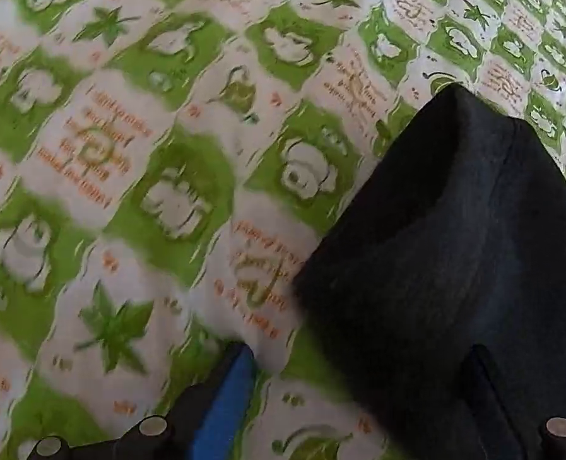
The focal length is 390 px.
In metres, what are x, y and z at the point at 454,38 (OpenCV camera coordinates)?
(0.103, -0.124, 0.209)

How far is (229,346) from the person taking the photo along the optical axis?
11.2 cm

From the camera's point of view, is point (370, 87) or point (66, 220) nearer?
point (66, 220)

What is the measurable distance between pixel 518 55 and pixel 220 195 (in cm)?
24.3

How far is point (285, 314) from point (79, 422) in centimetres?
7.6

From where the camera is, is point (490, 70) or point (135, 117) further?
point (490, 70)

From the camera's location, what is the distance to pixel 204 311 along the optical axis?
0.117m

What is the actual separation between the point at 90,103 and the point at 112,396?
0.100 metres

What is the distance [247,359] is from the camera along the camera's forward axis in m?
0.109

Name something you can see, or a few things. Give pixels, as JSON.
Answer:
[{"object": "black pants", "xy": [484, 265]}]

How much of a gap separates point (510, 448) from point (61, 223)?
140mm

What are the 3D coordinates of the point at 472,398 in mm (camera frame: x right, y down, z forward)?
(53, 49, 94)

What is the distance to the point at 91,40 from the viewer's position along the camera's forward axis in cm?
13.6

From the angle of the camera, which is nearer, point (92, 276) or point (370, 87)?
point (92, 276)

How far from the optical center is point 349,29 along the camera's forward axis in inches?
6.85

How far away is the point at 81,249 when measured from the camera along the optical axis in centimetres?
11.1

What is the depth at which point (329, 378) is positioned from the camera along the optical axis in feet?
0.390

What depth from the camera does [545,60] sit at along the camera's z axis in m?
0.237
